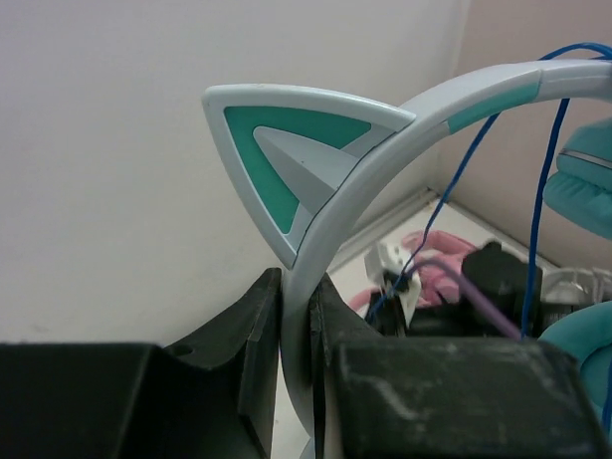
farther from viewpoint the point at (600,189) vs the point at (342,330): The point at (600,189)
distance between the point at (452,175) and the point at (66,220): 0.866 m
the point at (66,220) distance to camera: 0.479 m
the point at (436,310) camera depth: 0.402 m
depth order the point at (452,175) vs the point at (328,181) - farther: The point at (452,175)
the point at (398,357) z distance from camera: 0.033 m
